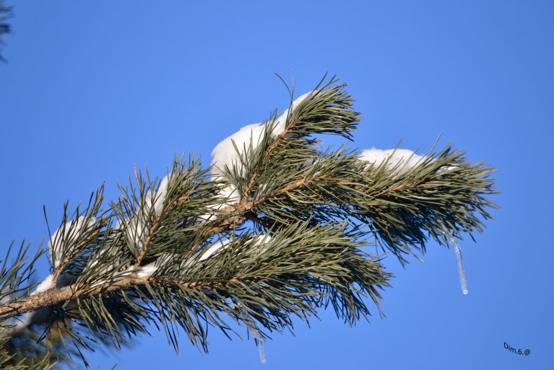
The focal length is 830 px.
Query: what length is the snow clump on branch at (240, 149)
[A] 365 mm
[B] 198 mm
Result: [B] 198 mm
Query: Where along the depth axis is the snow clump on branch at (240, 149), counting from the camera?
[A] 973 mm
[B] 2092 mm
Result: [A] 973 mm
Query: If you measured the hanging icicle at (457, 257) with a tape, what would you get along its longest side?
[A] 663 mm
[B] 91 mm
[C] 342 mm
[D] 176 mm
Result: [B] 91 mm
